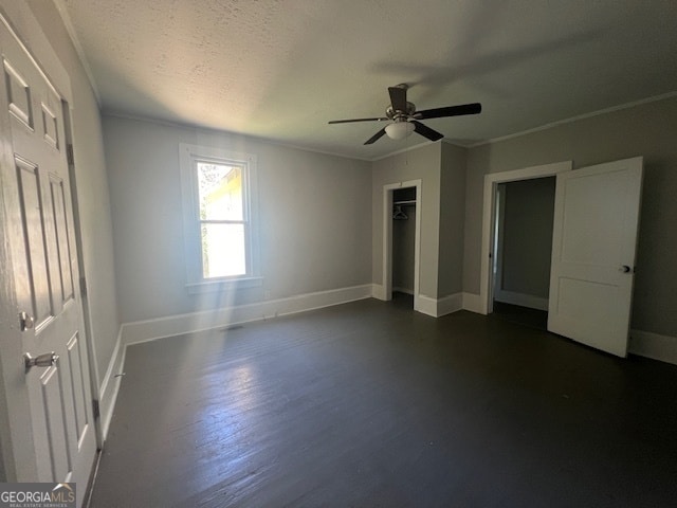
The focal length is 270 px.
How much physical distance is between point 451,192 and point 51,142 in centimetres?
417

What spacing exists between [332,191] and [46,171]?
12.4 feet

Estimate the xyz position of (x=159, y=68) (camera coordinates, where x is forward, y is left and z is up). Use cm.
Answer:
(215, 141, 145)

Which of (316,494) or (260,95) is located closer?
(316,494)

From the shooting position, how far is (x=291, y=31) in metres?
1.77

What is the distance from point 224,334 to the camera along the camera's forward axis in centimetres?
350

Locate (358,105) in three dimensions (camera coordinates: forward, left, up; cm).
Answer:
(282, -20, 152)

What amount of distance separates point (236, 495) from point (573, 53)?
355 cm

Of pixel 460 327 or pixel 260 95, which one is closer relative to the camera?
pixel 260 95

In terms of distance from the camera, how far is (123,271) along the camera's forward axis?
311cm

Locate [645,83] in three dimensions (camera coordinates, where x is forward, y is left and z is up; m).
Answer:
(2.42, -2.70, 1.50)

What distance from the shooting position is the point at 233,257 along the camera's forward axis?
3.92 m

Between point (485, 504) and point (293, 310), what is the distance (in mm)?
3417

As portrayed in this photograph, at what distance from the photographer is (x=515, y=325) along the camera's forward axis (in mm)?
3779

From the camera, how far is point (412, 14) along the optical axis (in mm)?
1627

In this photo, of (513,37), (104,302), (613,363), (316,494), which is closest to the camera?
(316,494)

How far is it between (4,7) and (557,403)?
3528mm

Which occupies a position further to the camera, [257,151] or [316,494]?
[257,151]

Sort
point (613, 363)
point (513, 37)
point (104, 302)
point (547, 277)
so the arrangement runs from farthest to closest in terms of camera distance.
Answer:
point (547, 277) > point (613, 363) > point (104, 302) > point (513, 37)

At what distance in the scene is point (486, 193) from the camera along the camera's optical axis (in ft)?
13.3

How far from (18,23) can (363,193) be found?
4.44 metres

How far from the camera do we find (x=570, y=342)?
320 centimetres

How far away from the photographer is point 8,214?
0.79 meters
